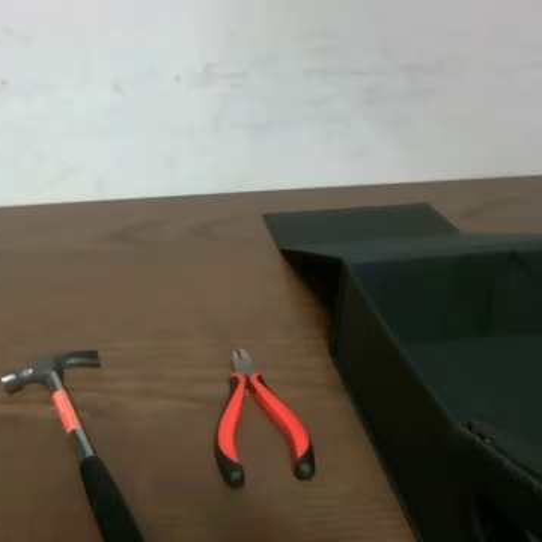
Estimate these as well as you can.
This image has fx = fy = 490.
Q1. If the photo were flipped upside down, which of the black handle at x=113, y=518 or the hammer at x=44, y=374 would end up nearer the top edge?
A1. The black handle

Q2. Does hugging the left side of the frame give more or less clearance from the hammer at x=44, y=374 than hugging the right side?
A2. Less

